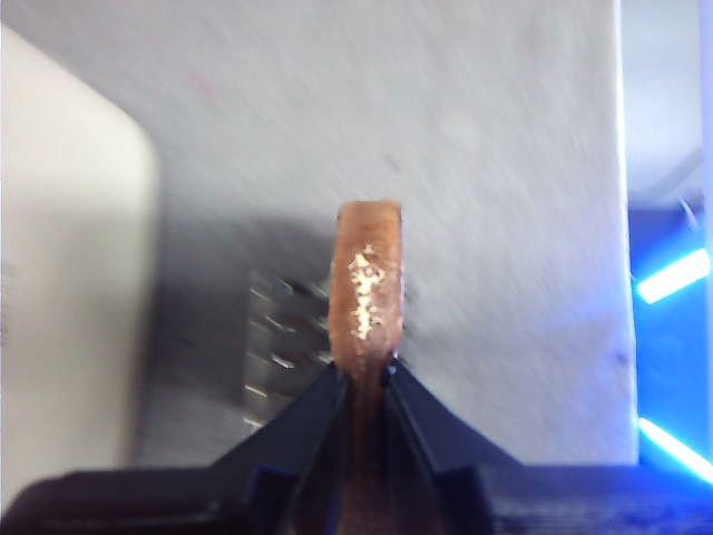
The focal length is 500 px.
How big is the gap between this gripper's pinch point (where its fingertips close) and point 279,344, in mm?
182

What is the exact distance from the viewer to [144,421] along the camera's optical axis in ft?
1.024

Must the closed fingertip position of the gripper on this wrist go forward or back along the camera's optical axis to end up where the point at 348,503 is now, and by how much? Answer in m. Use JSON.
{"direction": "back", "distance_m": 0.021}

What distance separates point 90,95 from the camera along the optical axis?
0.875 feet

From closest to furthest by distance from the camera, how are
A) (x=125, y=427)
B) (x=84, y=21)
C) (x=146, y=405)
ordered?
(x=125, y=427) < (x=146, y=405) < (x=84, y=21)

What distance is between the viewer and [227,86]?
334mm

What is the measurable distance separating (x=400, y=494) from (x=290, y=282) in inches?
8.71

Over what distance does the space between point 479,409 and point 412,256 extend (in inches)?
3.71

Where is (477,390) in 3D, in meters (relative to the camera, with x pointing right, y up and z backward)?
(0.063, -0.069, -0.284)

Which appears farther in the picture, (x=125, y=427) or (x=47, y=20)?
(x=47, y=20)

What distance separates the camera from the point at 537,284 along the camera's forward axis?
0.935 ft

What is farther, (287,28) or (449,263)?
(287,28)

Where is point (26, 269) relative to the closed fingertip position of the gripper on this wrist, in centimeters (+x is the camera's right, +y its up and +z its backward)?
(-14.1, 2.6, -7.9)

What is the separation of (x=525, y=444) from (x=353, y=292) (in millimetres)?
202

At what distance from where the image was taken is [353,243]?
12.5 centimetres

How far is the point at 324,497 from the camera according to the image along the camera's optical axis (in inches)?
3.69

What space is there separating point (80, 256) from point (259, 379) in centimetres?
12.0

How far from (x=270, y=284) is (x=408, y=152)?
0.117m

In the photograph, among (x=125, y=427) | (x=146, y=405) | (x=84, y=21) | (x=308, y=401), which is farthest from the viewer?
(x=84, y=21)

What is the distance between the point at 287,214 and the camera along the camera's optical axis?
12.43 inches

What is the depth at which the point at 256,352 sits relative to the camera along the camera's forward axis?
308 mm

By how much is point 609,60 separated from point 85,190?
0.958 feet

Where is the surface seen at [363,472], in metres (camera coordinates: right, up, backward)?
(0.000, -0.045, -0.112)

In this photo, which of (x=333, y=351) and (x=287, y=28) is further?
(x=287, y=28)

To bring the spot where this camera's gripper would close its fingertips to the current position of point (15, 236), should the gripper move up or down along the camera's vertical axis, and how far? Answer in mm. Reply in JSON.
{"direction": "up", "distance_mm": 40}

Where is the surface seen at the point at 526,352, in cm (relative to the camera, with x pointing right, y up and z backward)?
(9.0, -4.7, -28.1)

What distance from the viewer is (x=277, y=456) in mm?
82
